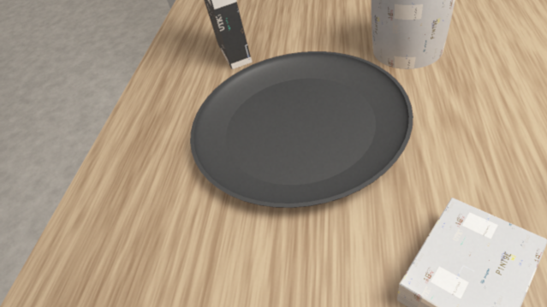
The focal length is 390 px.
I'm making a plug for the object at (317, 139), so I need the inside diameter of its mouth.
about 23.6 centimeters

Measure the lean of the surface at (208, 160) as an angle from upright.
about 64 deg

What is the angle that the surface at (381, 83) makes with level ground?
about 27 deg

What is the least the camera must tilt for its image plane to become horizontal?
about 43 deg

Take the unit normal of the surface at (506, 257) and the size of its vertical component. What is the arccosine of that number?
about 0 deg

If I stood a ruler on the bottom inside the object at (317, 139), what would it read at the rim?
about 1.6 centimeters

